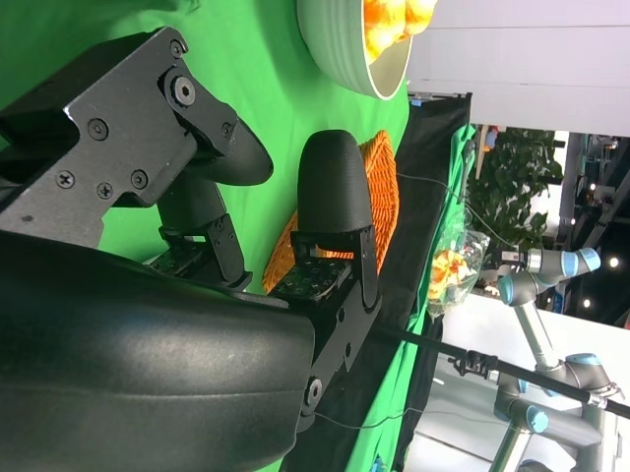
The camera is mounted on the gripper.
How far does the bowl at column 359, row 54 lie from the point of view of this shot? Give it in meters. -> 0.363
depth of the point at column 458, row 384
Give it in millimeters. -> 1603
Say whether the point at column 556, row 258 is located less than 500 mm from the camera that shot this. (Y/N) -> N
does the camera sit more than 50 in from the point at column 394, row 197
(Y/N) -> N
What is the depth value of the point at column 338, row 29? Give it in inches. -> 13.9
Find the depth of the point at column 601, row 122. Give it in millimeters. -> 2274
